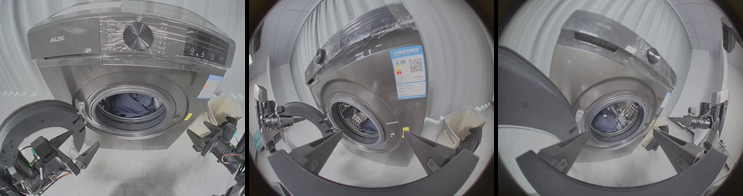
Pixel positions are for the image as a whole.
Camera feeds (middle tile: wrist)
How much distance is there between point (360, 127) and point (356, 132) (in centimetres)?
9.1

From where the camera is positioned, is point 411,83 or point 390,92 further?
point 390,92

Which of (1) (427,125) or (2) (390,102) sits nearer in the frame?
(2) (390,102)

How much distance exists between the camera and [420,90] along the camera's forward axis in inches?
4.85

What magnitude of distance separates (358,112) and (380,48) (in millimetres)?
639

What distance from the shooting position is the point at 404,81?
0.13 metres

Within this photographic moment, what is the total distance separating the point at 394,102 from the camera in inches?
6.26

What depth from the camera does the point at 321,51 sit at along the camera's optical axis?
0.16 metres

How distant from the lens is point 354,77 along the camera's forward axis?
0.17 metres

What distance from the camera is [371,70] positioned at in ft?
0.48

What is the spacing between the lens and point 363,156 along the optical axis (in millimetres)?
469

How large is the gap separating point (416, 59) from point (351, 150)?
2.381 ft

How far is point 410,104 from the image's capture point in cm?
14.4

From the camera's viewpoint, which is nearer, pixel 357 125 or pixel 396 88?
pixel 396 88

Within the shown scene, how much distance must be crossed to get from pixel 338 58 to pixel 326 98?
22.6cm

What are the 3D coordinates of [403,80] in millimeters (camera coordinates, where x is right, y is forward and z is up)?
(67, 129, 35)

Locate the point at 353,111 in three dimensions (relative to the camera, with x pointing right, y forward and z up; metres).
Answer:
(-0.185, 0.651, -0.138)
